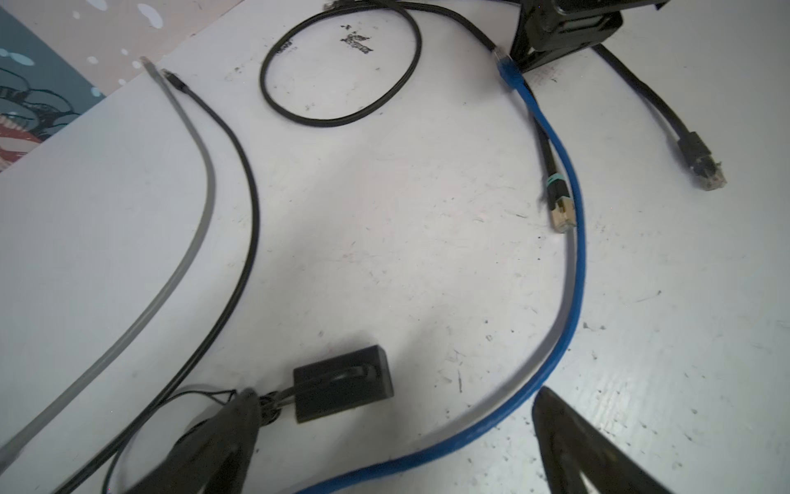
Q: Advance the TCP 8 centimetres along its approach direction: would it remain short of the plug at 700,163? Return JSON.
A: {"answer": true}
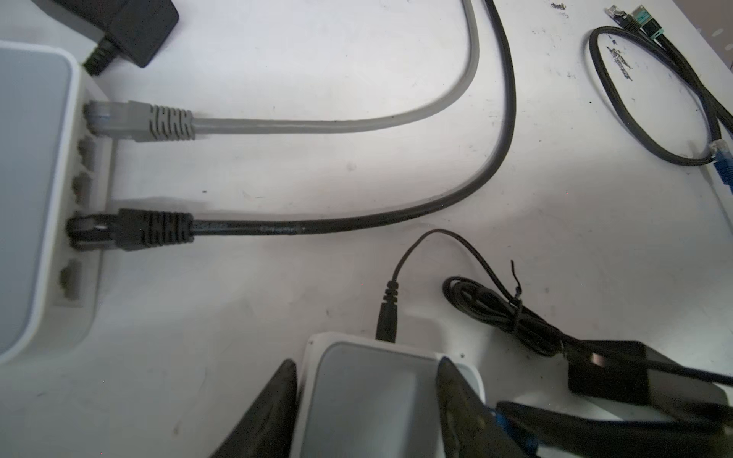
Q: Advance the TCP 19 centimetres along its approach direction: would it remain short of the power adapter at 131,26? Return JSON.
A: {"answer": false}
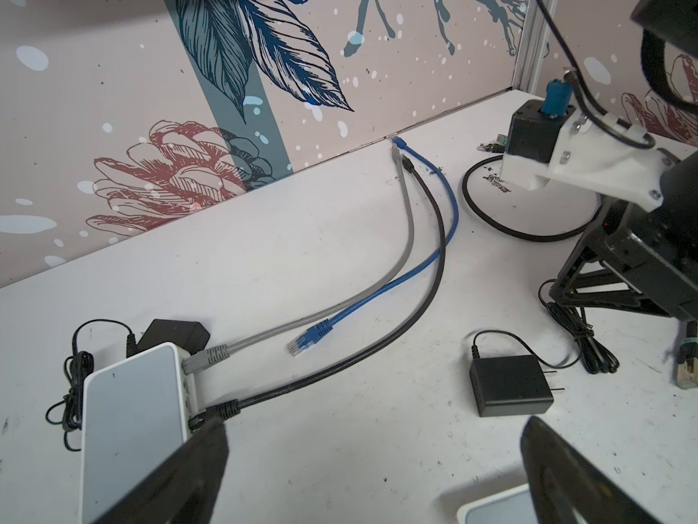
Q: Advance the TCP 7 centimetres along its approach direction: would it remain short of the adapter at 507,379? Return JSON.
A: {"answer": true}
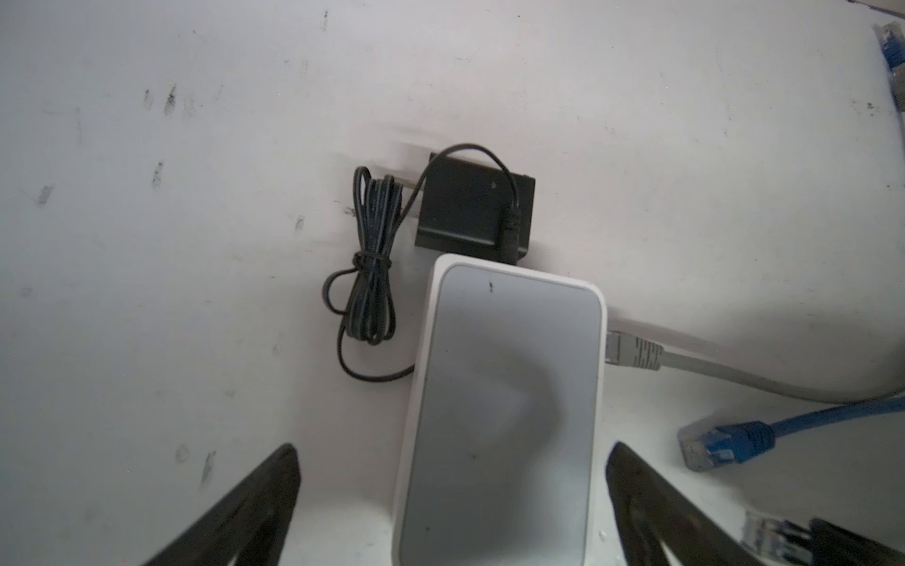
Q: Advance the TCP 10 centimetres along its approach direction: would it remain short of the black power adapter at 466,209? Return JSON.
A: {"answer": false}
